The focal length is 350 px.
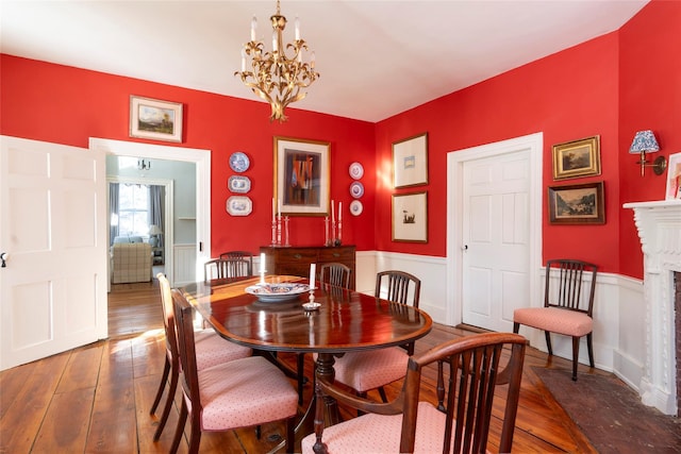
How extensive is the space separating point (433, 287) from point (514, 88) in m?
2.43

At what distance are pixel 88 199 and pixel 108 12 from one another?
178 centimetres

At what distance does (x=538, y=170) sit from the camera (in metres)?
3.32

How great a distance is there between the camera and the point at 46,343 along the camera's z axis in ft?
10.3

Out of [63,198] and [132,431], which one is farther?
[63,198]

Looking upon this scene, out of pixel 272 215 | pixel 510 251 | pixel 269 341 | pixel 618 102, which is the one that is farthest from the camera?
pixel 272 215

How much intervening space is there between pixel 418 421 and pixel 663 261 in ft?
6.96

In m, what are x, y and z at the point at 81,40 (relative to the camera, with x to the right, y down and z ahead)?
(-2.25, -1.62, 3.02)

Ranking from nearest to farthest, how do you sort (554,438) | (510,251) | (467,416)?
(467,416) < (554,438) < (510,251)

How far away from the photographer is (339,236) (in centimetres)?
502

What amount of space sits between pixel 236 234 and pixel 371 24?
277 centimetres

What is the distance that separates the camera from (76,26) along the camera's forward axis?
280 cm

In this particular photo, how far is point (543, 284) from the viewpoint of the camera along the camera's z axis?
130 inches

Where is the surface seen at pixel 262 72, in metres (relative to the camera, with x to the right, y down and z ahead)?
(-0.48, -0.94, 2.11)

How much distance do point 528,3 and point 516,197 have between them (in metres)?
1.78

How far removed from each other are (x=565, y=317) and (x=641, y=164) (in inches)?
49.0

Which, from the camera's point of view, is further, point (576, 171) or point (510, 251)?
point (510, 251)

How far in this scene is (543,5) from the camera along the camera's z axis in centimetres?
254

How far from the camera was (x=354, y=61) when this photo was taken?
3.39 meters

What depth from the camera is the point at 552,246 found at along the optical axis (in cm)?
324

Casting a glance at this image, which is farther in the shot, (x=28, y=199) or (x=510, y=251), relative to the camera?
(x=510, y=251)

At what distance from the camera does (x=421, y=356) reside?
93 centimetres

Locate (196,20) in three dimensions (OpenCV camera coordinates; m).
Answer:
(-1.13, -1.62, 2.73)
